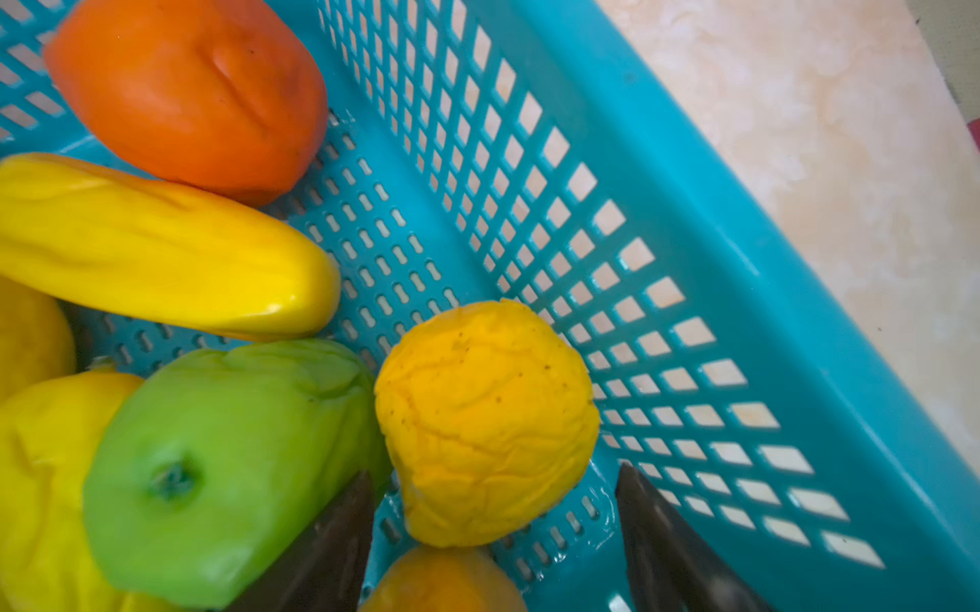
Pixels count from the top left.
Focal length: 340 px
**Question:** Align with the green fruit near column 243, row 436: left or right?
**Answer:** Left

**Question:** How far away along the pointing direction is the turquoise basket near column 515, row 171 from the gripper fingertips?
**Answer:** 4.7 centimeters

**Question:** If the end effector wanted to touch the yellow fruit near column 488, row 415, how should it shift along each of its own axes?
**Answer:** Left 0.1 centimeters / up 2.7 centimeters / back 0.0 centimeters

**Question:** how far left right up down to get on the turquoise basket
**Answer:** Right 0.6 centimeters / up 7.3 centimeters

